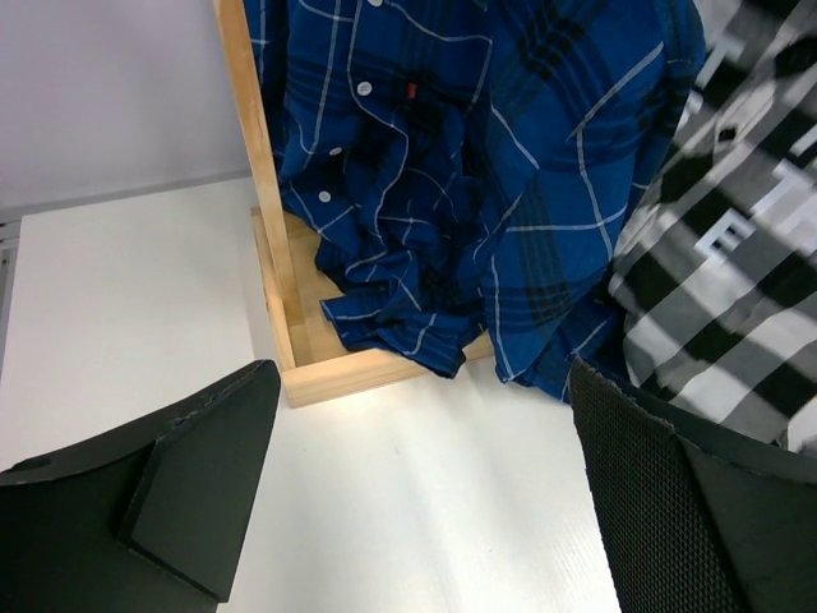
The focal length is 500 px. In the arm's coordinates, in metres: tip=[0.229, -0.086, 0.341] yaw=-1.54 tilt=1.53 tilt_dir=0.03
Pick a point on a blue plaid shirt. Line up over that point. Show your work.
Blue plaid shirt: at (469, 147)
Where the gripper would land: (396, 575)
Error right in the picture ≈ 0.045 m
Error up in the picture ≈ 0.277 m
Picture right, in the arm's axes = (cos(yaw), sin(yaw)) = (cos(-1.54), sin(-1.54)) = (0.031, -1.000)
Picture up, in the arm's axes = (-sin(yaw), cos(yaw)) = (1.000, 0.031)
Move = error right · picture right + error up · picture up = 0.045 · (0.031, -1.000) + 0.277 · (1.000, 0.031) = (0.278, -0.036) m
Goal = tip + move = (0.229, -0.086) + (0.278, -0.036) = (0.507, -0.122) m
Length of the move = √(0.278² + (-0.036)²) = 0.280 m
Lined up to begin with (within 0.02 m)? 0.280 ≥ 0.02, so no
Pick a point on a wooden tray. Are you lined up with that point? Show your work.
Wooden tray: at (319, 370)
Where the gripper would land: (396, 575)
Error right in the picture ≈ -0.077 m
Error up in the picture ≈ 0.156 m
Picture right, in the arm's axes = (cos(yaw), sin(yaw)) = (cos(-1.54), sin(-1.54)) = (0.031, -1.000)
Picture up, in the arm's axes = (-sin(yaw), cos(yaw)) = (1.000, 0.031)
Move = error right · picture right + error up · picture up = -0.077 · (0.031, -1.000) + 0.156 · (1.000, 0.031) = (0.154, 0.082) m
Goal = tip + move = (0.229, -0.086) + (0.154, 0.082) = (0.383, -0.004) m
Length of the move = √(0.154² + 0.082²) = 0.174 m
Lined up (within 0.02 m)? 0.174 ≥ 0.02, so no
